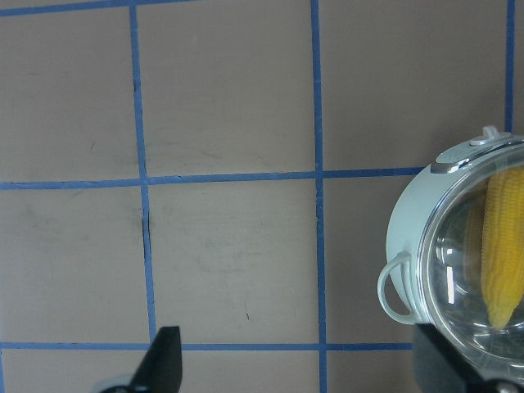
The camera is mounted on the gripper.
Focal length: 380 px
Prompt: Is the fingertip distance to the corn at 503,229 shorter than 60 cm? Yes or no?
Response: yes

